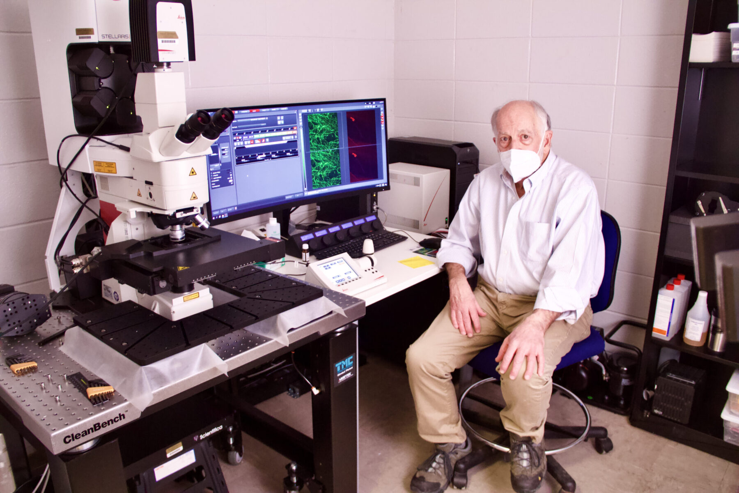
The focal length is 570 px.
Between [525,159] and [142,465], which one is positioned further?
[525,159]

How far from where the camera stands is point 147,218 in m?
1.45

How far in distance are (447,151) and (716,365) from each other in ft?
4.71

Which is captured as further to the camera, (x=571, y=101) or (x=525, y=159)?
(x=571, y=101)

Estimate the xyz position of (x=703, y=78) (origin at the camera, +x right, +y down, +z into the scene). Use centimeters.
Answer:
(124, -63, 211)

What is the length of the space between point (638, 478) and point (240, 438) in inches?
57.0

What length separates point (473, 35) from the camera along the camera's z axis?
8.75 feet

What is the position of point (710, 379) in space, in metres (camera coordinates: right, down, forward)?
(1.41, 0.55, 2.35)

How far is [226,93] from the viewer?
2.24 meters

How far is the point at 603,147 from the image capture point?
2.40m

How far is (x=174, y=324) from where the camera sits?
4.55ft

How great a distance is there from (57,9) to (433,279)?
165 cm

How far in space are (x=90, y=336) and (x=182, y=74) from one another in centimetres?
67

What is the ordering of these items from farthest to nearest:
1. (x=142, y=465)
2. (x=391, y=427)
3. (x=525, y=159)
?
(x=391, y=427), (x=525, y=159), (x=142, y=465)

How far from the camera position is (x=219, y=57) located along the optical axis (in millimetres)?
2193

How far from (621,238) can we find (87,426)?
2.10 metres

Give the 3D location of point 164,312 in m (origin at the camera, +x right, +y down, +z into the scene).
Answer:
(-0.52, 0.17, 1.43)

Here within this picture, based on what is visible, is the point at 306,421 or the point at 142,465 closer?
the point at 142,465

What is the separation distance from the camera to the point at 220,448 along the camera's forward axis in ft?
7.28

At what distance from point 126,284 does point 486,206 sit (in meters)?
1.28

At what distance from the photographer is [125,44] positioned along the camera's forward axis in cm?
146

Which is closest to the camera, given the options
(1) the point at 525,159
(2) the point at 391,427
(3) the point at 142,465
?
(3) the point at 142,465

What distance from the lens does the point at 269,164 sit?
2.10m
